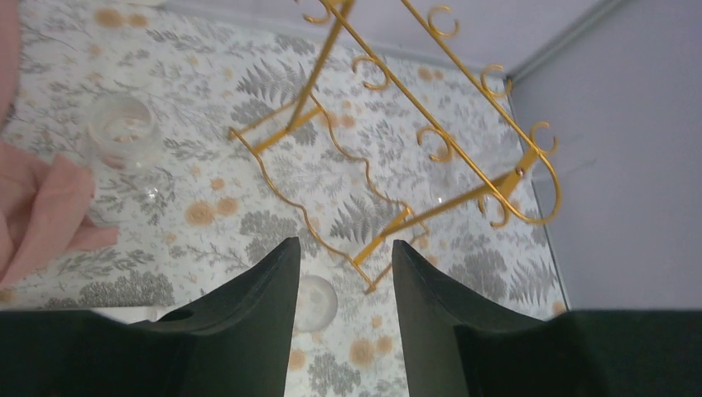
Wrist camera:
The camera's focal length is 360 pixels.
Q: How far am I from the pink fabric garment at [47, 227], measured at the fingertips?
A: around 37.0 cm
